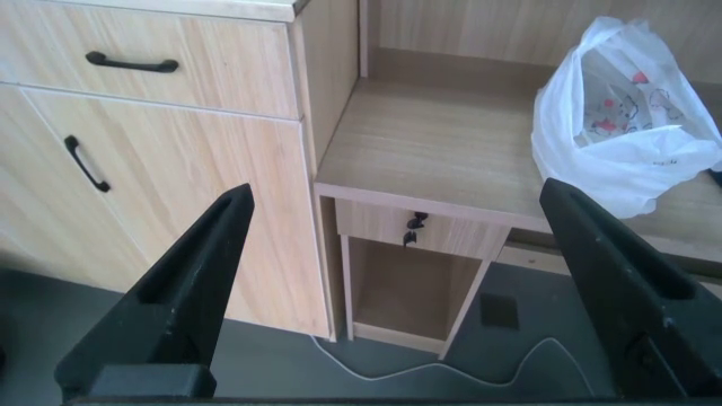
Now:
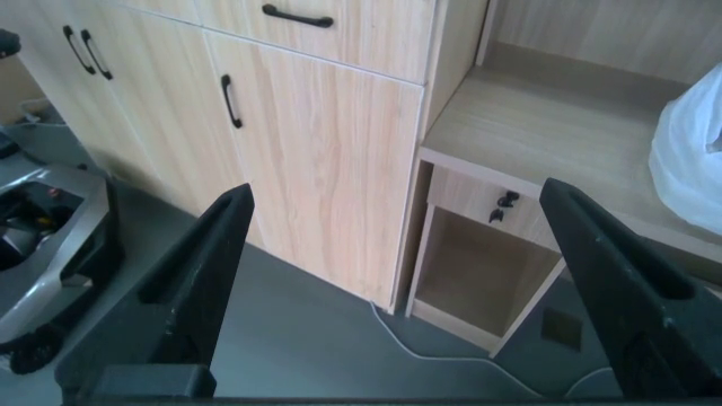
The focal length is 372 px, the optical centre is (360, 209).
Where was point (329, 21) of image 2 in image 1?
[174, 65]
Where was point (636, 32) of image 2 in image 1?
[506, 23]
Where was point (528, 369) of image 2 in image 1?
[476, 361]
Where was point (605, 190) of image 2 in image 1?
[506, 192]
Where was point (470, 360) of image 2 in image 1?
[421, 368]
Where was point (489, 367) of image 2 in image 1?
[441, 369]
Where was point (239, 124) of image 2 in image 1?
[106, 187]
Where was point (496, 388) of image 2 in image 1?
[451, 389]
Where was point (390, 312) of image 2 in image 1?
[333, 340]
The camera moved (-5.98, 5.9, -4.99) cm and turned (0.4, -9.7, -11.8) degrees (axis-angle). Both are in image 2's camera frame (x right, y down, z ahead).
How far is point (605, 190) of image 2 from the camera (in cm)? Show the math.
Same point in image 1: (506, 192)
Lens distortion: small
Without the rotation = (506, 192) rotated by (-0.4, 9.7, 11.8) degrees = (584, 233)
Disparity in y = 233 - 190 = 43 px
Pixels from centre = 233 - 209 = 24 px
Depth = (focal length · move down - pixels from centre · move ahead) / disparity = (372 · 5.9 - 24 · (-4.99)) / 43 = (2194.8 - (-119.76)) / 43 = 2314.56 / 43 = 53.8 cm
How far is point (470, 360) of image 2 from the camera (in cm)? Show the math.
Same point in image 1: (421, 368)
Lens distortion: small
Without the rotation = (421, 368) rotated by (-0.4, 9.7, 11.8) degrees = (452, 393)
Disparity in y = 393 - 360 = 33 px
Pixels from centre = 393 - 209 = 184 px
Depth = (focal length · move down - pixels from centre · move ahead) / disparity = (372 · 5.9 - 184 · (-4.99)) / 33 = (2194.8 - (-918.16)) / 33 = 3112.96 / 33 = 94.3 cm
